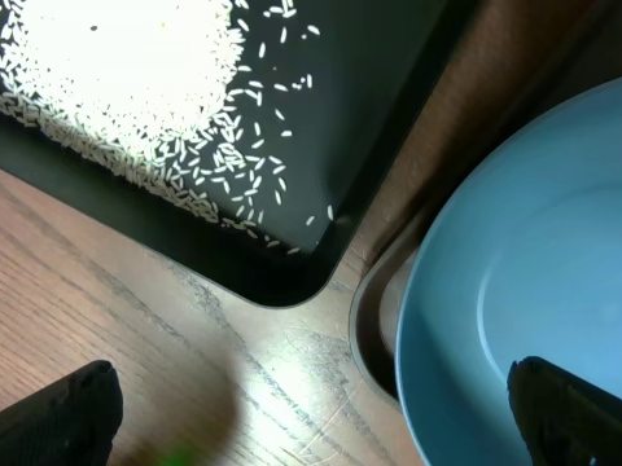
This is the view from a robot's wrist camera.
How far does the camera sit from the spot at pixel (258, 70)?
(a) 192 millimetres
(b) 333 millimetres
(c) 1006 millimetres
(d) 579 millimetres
(a) 192 millimetres

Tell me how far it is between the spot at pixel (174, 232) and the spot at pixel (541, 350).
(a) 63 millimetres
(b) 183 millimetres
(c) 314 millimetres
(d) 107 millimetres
(b) 183 millimetres

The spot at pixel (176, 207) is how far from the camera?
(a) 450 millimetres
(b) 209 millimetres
(b) 209 millimetres

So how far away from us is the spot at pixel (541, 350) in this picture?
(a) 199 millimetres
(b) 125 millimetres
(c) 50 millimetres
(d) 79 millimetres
(a) 199 millimetres

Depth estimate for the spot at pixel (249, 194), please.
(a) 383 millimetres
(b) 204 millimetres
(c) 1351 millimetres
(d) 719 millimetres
(b) 204 millimetres

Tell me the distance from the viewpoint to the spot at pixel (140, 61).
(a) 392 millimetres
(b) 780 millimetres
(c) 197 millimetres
(c) 197 millimetres

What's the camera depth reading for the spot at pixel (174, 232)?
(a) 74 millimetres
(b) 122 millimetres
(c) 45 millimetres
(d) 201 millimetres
(d) 201 millimetres

